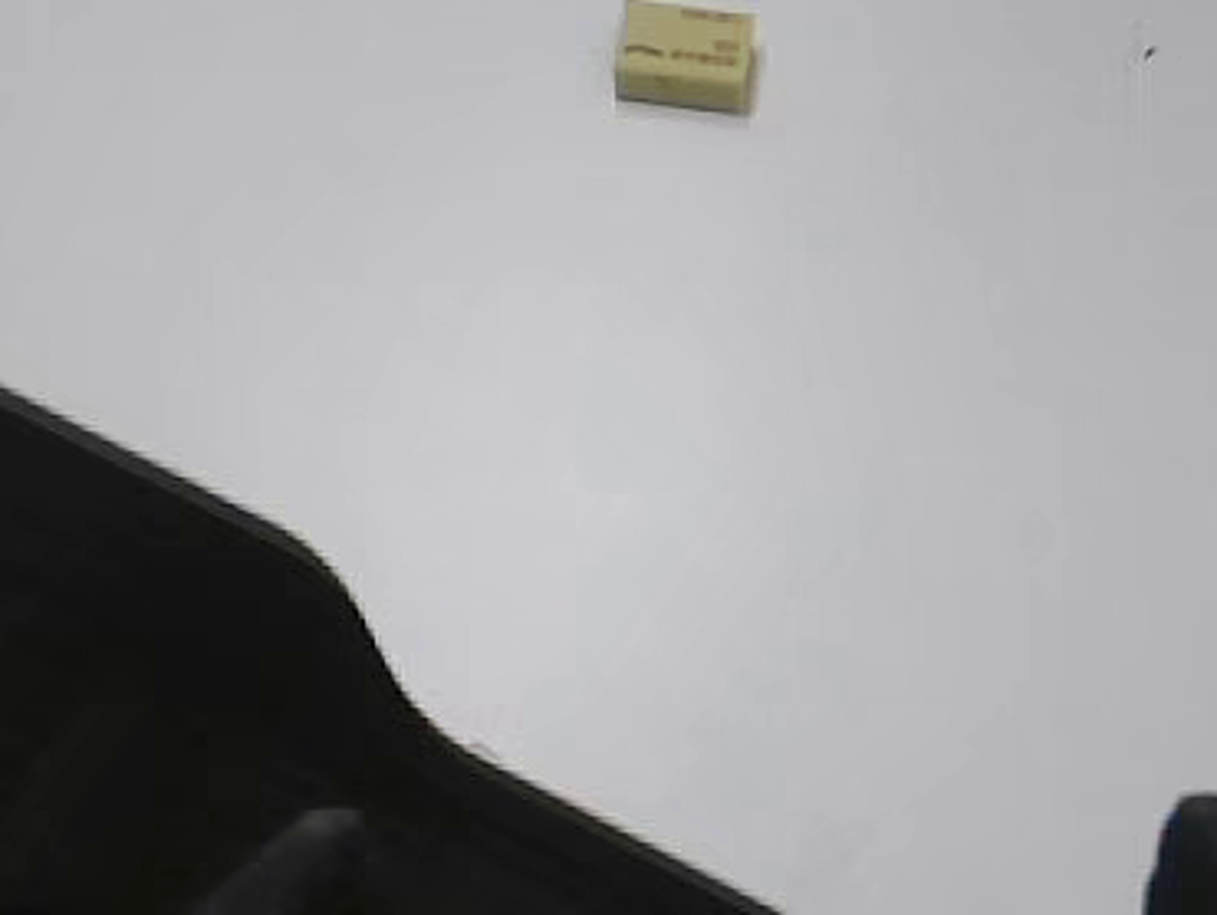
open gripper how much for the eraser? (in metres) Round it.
0.03
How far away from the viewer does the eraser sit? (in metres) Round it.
0.38
